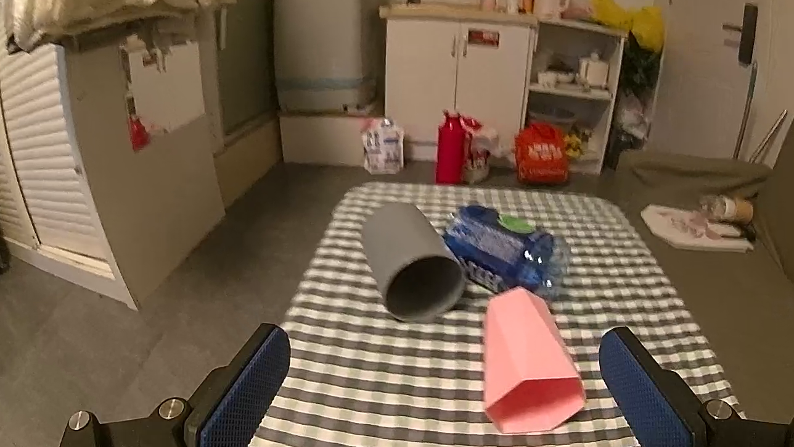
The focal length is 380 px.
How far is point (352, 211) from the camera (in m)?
0.48
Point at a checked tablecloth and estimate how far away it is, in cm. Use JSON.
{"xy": [396, 446], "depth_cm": 21.9}
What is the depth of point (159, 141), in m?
0.96
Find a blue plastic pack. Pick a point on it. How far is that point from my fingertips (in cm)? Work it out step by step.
Where the fingertips would meet: pixel (443, 319), depth: about 13.1 cm
Blue plastic pack: pixel (500, 249), depth: about 32.9 cm
Forward = object depth - fingertip depth = 32.9 - 13.1 = 19.8 cm
Right of the fingertips: about 4.9 cm
Down from the fingertips: about -0.9 cm
Distance = sqrt(forward^2 + right^2 + down^2) = sqrt(19.8^2 + 4.9^2 + (-0.9)^2) = 20.4 cm
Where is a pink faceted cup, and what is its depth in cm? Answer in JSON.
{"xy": [529, 368], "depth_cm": 21.2}
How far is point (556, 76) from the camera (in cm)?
187.5
